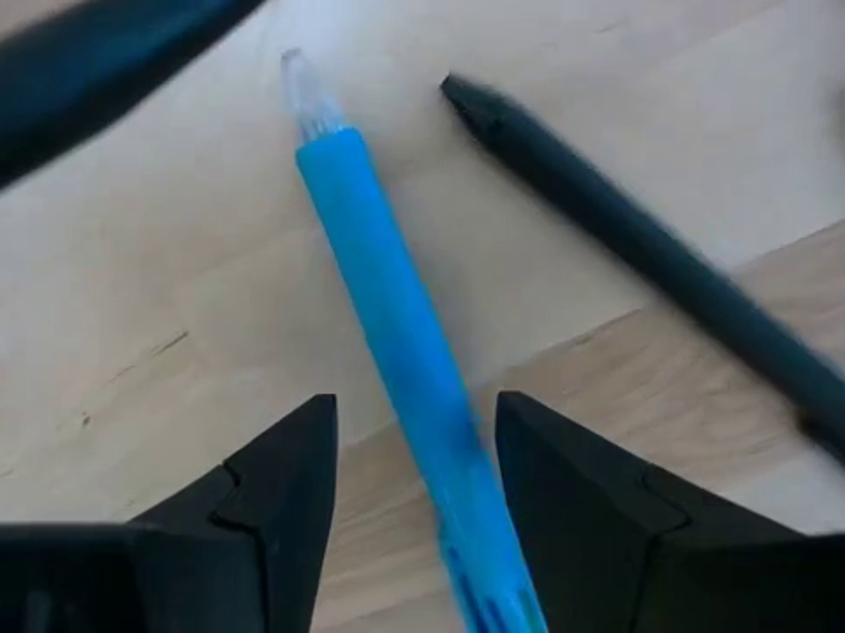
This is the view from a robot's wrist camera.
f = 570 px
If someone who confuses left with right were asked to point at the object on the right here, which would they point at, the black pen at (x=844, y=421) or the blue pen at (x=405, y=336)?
the blue pen
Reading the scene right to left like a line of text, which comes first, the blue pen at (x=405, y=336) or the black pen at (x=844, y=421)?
the black pen
